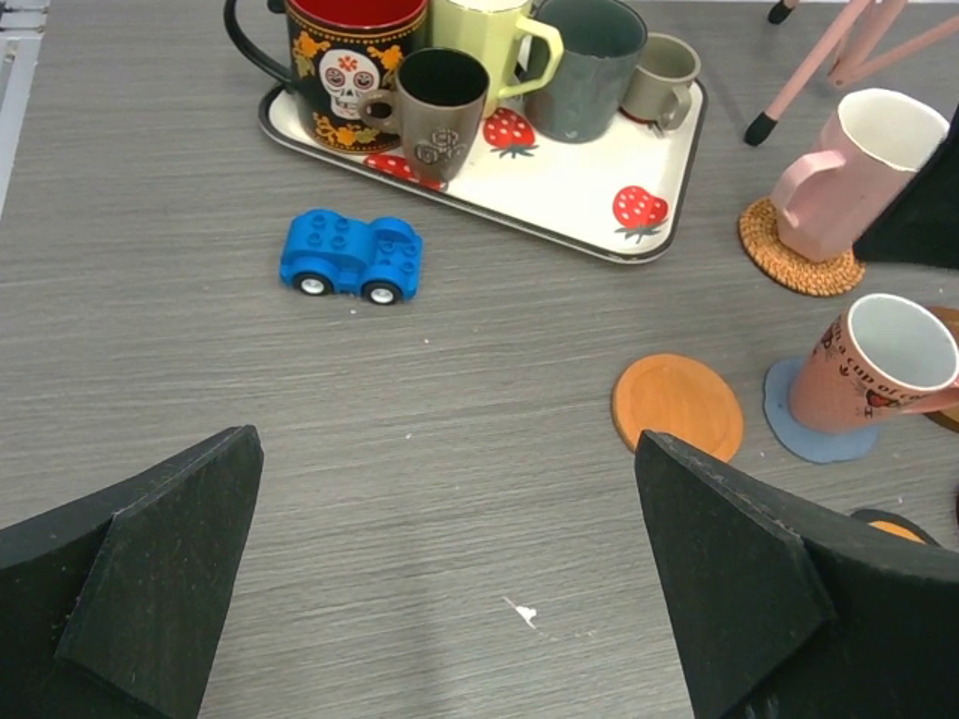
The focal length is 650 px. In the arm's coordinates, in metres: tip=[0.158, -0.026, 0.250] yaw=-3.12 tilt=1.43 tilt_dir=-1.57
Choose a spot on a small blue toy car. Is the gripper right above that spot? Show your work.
Small blue toy car: pixel (345, 255)
Where the gripper would land: (402, 628)
Offset right in the image: about -0.049 m
Offset up in the image: about 0.228 m
Image right, in the arm's axes = (cos(yaw), sin(yaw)) = (cos(-3.12), sin(-3.12)) = (-1.000, -0.022)
Image up, in the arm's axes = (-sin(yaw), cos(yaw)) = (0.022, -1.000)
Move = offset right * image right + offset up * image up = -0.049 * (-1.000, -0.022) + 0.228 * (0.022, -1.000) = (0.054, -0.227) m
Target = tip + move = (0.158, -0.026) + (0.054, -0.227) = (0.212, -0.253) m
Length of the move = sqrt(0.054^2 + (-0.227)^2) = 0.233 m
Lined up (within 0.02 m)? 0.233 >= 0.02, so no
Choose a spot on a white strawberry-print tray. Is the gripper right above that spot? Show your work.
White strawberry-print tray: pixel (588, 195)
Where the gripper would land: (402, 628)
Offset right in the image: about 0.139 m
Offset up in the image: about 0.337 m
Image right, in the arm's axes = (cos(yaw), sin(yaw)) = (cos(-3.12), sin(-3.12)) = (-1.000, -0.022)
Image up, in the arm's axes = (-sin(yaw), cos(yaw)) = (0.022, -1.000)
Move = offset right * image right + offset up * image up = 0.139 * (-1.000, -0.022) + 0.337 * (0.022, -1.000) = (-0.132, -0.340) m
Target = tip + move = (0.158, -0.026) + (-0.132, -0.340) = (0.026, -0.366) m
Length of the move = sqrt((-0.132)^2 + (-0.340)^2) = 0.365 m
Lined up (within 0.02 m)? 0.365 >= 0.02, so no
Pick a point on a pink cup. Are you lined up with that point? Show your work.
Pink cup: pixel (853, 378)
Where the gripper would land: (402, 628)
Offset right in the image: about 0.260 m
Offset up in the image: about 0.129 m
Image right, in the arm's axes = (cos(yaw), sin(yaw)) = (cos(-3.12), sin(-3.12)) = (-1.000, -0.022)
Image up, in the arm's axes = (-sin(yaw), cos(yaw)) = (0.022, -1.000)
Move = offset right * image right + offset up * image up = 0.260 * (-1.000, -0.022) + 0.129 * (0.022, -1.000) = (-0.257, -0.135) m
Target = tip + move = (0.158, -0.026) + (-0.257, -0.135) = (-0.099, -0.161) m
Length of the move = sqrt((-0.257)^2 + (-0.135)^2) = 0.290 m
Lined up (within 0.02 m)? 0.290 >= 0.02, so no
